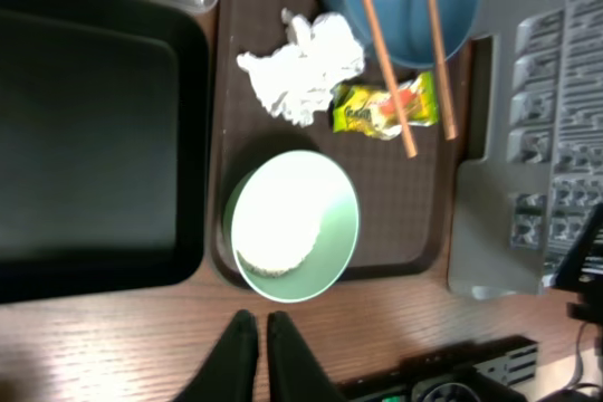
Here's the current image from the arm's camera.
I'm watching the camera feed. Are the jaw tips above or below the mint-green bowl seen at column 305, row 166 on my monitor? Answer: Below
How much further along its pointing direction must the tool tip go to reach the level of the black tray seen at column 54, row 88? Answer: 17.4 centimeters
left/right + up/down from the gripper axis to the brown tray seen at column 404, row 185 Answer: 16.2 centimeters to the right and 9.0 centimeters down
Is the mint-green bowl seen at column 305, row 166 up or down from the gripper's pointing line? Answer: Down
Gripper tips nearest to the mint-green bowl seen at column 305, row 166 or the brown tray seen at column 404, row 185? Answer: The mint-green bowl
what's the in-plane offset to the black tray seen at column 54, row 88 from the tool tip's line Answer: 13.5 centimeters to the left and 3.5 centimeters up
